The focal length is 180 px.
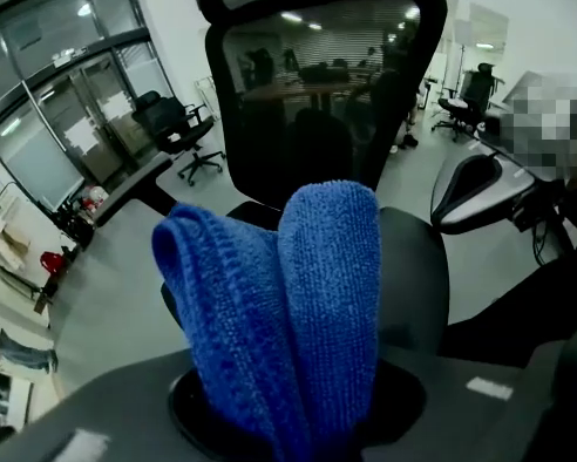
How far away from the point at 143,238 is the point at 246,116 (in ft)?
5.93

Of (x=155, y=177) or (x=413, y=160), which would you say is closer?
(x=155, y=177)

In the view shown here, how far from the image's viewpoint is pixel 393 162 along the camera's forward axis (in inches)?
63.69

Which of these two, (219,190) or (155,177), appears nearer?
(155,177)

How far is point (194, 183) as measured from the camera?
1.94 meters

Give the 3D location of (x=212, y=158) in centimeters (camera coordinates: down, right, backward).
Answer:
(-99.3, -102.2, -225.7)

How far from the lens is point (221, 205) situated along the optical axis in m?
1.58

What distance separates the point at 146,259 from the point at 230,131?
59.99 inches

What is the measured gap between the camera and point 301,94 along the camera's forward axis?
1.026 ft

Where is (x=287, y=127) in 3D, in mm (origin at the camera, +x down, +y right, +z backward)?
(-229, -2, -366)

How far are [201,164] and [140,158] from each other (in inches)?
88.48

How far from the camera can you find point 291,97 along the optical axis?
32.6 centimetres

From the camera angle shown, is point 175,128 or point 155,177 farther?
point 175,128

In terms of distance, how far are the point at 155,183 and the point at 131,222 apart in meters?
2.08

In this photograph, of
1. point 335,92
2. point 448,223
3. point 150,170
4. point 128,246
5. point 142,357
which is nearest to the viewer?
point 448,223

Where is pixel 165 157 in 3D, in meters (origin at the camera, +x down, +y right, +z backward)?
(-0.191, -0.308, -0.388)

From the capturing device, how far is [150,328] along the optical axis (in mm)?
931

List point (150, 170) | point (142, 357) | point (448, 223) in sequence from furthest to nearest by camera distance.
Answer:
point (142, 357) → point (150, 170) → point (448, 223)

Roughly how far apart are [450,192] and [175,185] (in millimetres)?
2544

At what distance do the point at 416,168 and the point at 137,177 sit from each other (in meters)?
2.09

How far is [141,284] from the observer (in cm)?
118.4

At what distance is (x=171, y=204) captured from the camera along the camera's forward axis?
457 millimetres

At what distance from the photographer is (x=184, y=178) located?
2094 millimetres
